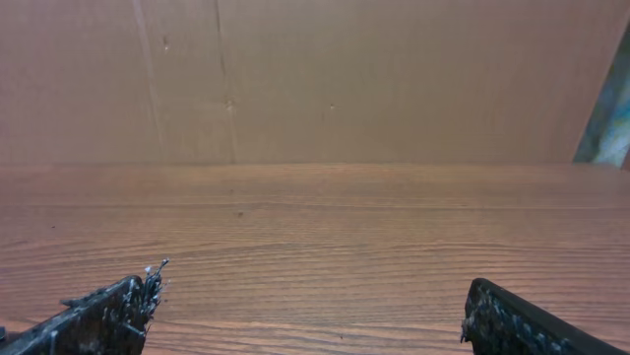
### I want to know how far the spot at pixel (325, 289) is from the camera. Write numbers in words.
thirty-four centimetres

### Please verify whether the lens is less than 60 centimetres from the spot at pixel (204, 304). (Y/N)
Y

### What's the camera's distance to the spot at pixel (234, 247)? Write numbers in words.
forty-one centimetres

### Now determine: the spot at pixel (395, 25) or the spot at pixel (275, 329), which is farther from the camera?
the spot at pixel (395, 25)

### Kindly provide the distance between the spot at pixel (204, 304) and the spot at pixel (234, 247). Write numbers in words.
nine centimetres

